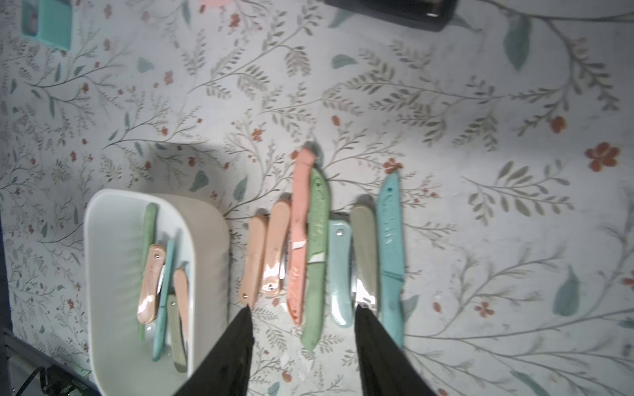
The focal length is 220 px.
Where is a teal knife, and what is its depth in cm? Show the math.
Position in the image: (388, 205)
Endpoints: (380, 259), (403, 259)
Apparent size = 403 - 380 = 23 px
Actual size ≈ 2.0 cm
Distance from the camera = focal length · actual size / apparent size = 220 · 2.0 / 23 = 19.1 cm
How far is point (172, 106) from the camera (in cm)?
28.1
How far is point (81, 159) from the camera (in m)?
0.36
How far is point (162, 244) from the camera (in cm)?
30.3
